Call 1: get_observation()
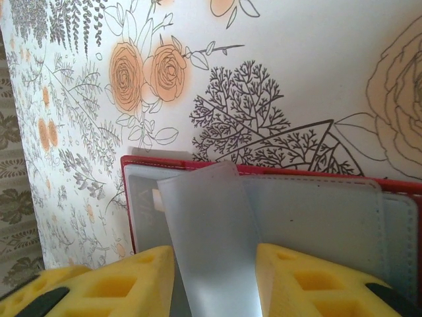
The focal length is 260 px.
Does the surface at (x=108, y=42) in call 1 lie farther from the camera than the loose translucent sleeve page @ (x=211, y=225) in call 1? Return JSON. {"result": true}
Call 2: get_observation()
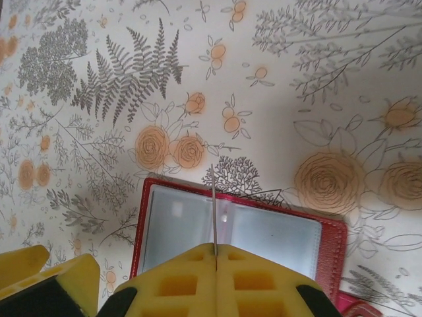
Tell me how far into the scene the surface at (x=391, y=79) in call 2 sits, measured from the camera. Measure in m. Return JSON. {"result_m": 0.146}
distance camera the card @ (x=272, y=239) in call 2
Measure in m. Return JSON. {"result_m": 0.171}
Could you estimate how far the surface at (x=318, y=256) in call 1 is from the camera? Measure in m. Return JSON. {"result_m": 0.080}
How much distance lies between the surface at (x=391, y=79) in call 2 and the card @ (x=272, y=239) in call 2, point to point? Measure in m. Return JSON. {"result_m": 0.120}
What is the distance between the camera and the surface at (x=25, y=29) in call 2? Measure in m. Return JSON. {"result_m": 0.365}
